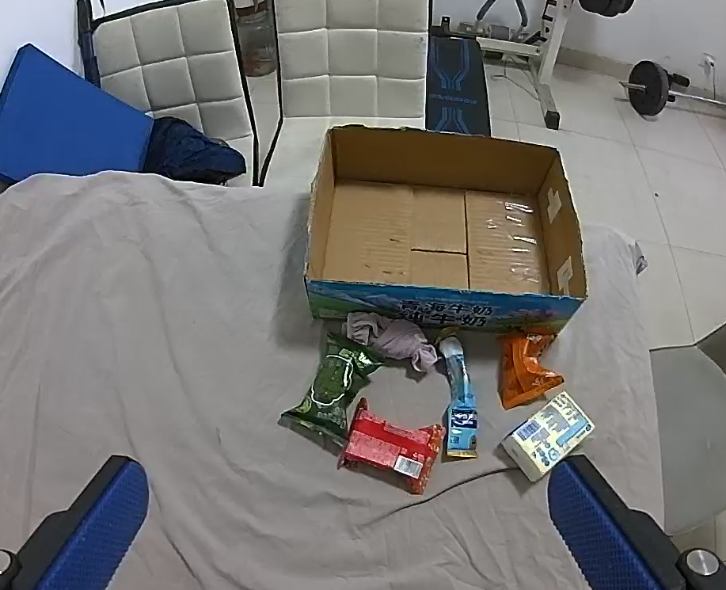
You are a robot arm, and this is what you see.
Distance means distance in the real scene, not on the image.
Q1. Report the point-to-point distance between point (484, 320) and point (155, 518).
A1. Roughly 43.7 cm in a straight line.

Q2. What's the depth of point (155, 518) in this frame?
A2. Roughly 45.8 cm from the viewpoint.

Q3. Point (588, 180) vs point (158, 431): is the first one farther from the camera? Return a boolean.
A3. True

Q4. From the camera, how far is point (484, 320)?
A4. Somewhere near 55.6 cm.

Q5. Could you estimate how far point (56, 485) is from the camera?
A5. The depth is 46.6 cm.

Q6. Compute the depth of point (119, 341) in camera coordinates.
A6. Point (119, 341) sits about 57.2 cm away.

